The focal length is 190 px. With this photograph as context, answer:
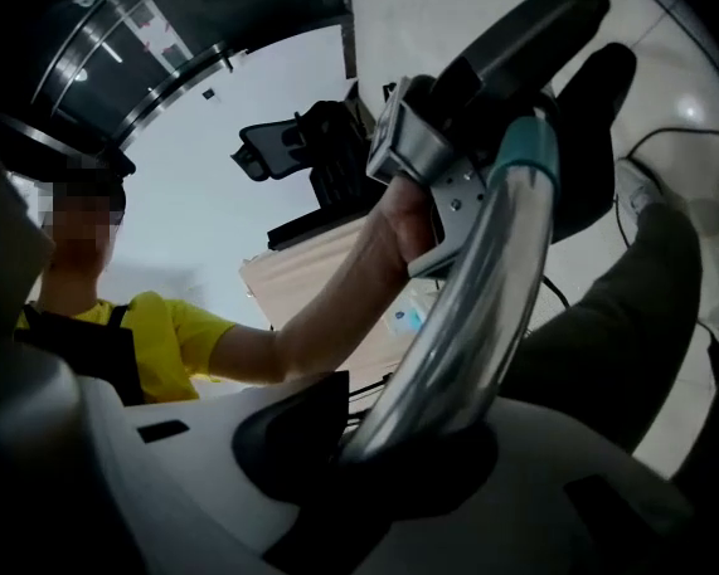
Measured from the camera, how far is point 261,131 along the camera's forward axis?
880mm

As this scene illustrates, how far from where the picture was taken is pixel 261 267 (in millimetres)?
1587

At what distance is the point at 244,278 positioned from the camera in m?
1.640

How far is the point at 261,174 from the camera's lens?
3.929ft

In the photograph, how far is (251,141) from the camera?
93.0 cm

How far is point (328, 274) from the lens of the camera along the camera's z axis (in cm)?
159.3

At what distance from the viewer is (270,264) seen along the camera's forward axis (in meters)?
1.574

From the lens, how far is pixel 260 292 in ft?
5.560
